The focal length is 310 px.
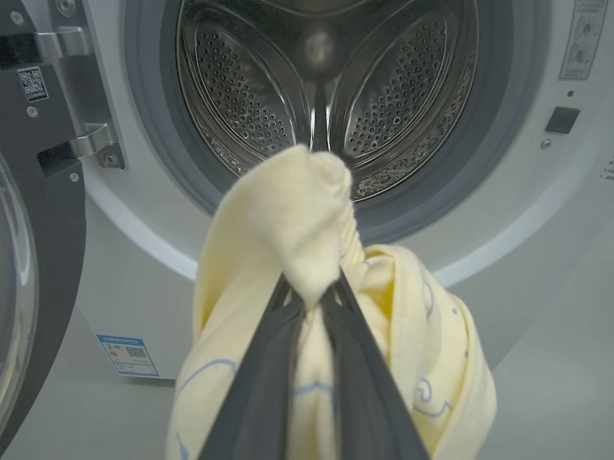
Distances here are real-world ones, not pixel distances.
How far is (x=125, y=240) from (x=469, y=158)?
35.3cm

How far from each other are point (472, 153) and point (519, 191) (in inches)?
2.69

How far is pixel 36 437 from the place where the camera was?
43.2 centimetres

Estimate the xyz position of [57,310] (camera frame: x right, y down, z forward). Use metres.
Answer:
(-0.205, 0.066, 0.249)

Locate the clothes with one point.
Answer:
(286, 216)

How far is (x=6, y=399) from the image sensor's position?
152mm

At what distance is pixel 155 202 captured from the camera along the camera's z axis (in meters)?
0.322

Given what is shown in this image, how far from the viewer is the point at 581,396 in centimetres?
54.4

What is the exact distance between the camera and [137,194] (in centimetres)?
31.5

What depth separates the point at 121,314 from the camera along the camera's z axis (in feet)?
1.294

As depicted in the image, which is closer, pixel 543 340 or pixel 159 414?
pixel 159 414

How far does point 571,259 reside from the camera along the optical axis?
330 mm

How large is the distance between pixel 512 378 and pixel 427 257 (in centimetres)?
42.0

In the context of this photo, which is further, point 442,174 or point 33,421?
point 33,421

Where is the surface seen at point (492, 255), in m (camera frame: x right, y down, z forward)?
(0.202, 0.028, 0.332)

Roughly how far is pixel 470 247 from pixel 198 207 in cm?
29.9

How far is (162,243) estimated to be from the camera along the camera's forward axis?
13.59 inches

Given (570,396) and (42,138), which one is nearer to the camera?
(42,138)
